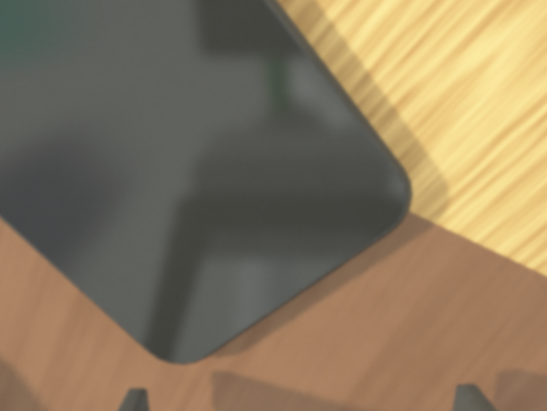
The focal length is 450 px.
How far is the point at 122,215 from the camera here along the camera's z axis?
97 mm

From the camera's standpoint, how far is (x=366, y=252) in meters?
0.11

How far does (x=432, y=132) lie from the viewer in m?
0.10

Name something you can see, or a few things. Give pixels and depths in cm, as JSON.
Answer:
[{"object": "phone", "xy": [86, 67], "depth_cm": 8.5}]

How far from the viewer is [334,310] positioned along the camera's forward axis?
117 mm

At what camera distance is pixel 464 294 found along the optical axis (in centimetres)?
11.6

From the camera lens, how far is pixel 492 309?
0.12m

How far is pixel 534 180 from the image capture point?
105 mm

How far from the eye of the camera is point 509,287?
0.12 m
